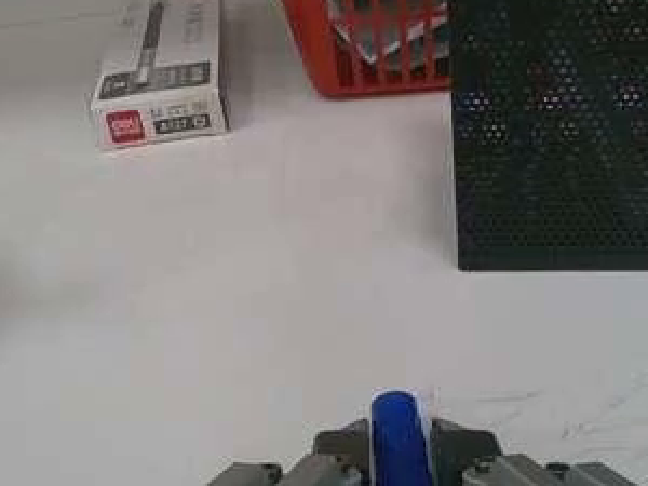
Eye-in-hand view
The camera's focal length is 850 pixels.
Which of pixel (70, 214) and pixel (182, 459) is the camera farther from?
pixel (70, 214)
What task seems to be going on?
The gripper seems to be picking up or moving a blue, rounded object over a white surface.
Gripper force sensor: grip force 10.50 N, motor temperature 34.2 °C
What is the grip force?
The grip force is 10.50 N.
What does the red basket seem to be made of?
It seems to be made of plastic.
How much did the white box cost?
I can't tell the white box's price from the photo.
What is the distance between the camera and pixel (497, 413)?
0.23 m
